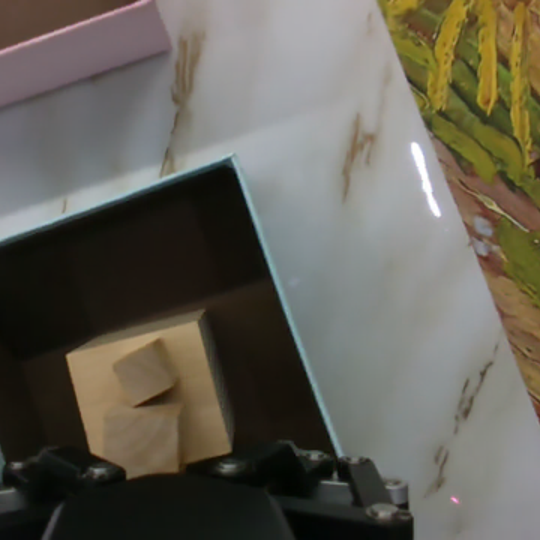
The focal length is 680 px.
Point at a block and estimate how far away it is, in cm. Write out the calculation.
Position in the image: (143, 398)
Edge pixels: (120, 385), (170, 360)
Apparent size = sqrt((170 - 120)^2 + (385 - 360)^2) = 56 px
True size: about 2.3 cm
Distance = focal length * true size / apparent size = 680 * 2.3 / 56 = 27.9 cm
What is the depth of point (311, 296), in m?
0.34
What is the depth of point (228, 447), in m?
0.29
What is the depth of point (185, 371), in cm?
29.0
